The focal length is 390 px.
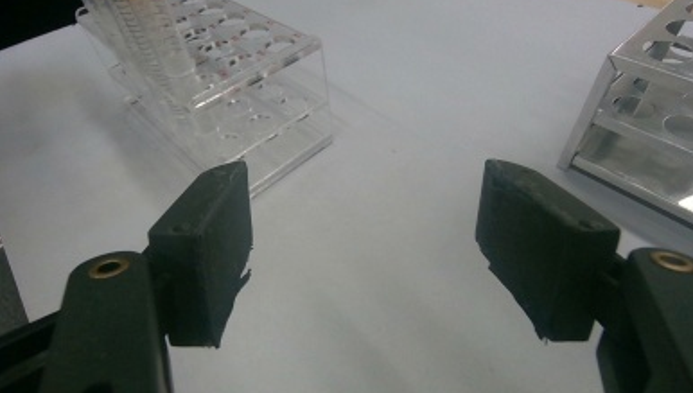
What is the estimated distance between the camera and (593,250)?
2.83 inches

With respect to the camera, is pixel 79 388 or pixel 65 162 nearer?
pixel 79 388

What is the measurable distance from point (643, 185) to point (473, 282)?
103 millimetres

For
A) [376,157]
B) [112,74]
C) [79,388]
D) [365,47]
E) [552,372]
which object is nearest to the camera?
[79,388]

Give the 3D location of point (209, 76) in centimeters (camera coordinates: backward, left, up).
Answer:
(-19.5, 6.9, 6.1)

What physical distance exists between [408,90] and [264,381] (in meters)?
0.22

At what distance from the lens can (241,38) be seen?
215mm

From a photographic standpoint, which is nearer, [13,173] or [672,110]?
[672,110]

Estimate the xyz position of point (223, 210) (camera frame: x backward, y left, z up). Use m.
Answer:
(-0.082, 0.026, -0.003)

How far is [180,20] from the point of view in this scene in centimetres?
24.0

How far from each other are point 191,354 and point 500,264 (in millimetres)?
142

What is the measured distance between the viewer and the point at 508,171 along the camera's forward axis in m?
0.09

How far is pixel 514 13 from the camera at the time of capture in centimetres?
35.3

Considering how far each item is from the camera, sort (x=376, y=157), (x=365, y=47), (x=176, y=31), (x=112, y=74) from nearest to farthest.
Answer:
(x=176, y=31), (x=376, y=157), (x=112, y=74), (x=365, y=47)

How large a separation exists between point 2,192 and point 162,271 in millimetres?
262

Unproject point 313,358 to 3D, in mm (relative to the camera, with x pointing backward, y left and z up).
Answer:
(-167, 14, -69)

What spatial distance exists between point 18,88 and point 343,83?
0.936 ft

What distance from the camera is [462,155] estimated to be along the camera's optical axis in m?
0.24

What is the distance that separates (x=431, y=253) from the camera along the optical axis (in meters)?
0.20

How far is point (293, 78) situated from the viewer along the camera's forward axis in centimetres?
30.8

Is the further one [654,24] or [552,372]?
[654,24]

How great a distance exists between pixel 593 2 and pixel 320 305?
37.0 cm

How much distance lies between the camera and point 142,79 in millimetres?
225
